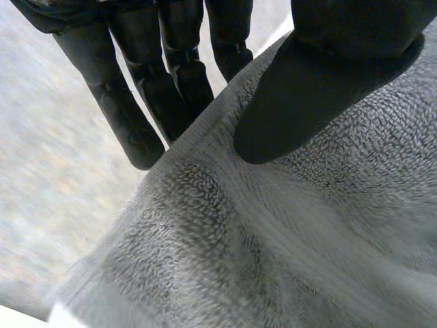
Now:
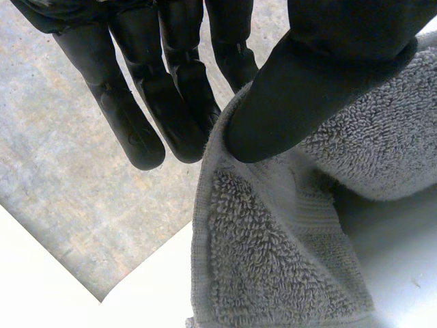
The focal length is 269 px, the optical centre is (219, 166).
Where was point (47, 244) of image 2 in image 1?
out of view
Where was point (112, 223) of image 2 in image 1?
[39, 237]
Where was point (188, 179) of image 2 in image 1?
[116, 171]
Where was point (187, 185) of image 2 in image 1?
[117, 177]
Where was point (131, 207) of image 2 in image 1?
[58, 214]
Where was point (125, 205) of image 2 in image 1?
[51, 213]
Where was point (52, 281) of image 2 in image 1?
out of view
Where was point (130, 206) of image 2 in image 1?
[57, 213]
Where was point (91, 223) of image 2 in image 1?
[12, 243]
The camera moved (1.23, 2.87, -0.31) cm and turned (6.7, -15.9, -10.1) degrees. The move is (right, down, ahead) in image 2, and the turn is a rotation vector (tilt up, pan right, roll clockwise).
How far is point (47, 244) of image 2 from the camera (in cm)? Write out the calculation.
Same point in image 1: out of view, so can't triangulate
Depth by eye ≈ 60.7 cm
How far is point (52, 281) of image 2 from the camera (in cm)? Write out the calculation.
Same point in image 1: out of view, so can't triangulate
Depth by eye ≈ 55.2 cm
